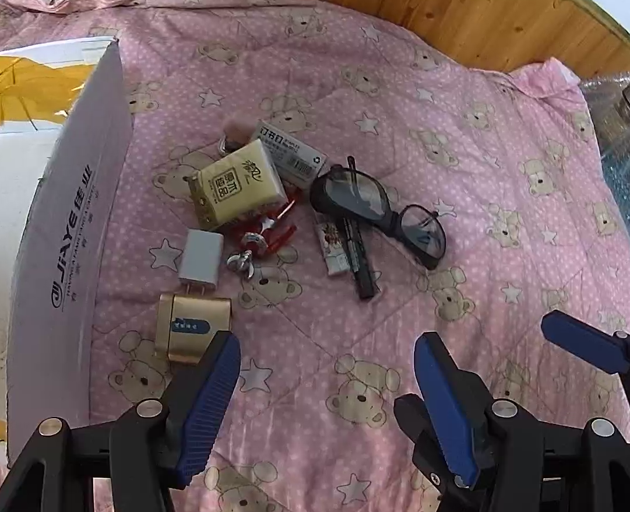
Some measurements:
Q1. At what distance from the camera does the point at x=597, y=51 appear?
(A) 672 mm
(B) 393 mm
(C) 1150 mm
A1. (B)

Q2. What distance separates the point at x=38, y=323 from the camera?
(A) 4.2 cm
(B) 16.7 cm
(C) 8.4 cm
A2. (B)

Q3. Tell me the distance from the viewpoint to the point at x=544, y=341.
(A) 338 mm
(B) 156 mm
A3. (A)

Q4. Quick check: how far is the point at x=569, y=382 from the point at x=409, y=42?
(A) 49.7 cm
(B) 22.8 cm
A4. (A)

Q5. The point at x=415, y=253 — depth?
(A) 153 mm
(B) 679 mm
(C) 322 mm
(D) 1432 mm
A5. (C)

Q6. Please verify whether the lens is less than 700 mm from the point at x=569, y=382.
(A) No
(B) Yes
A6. (B)

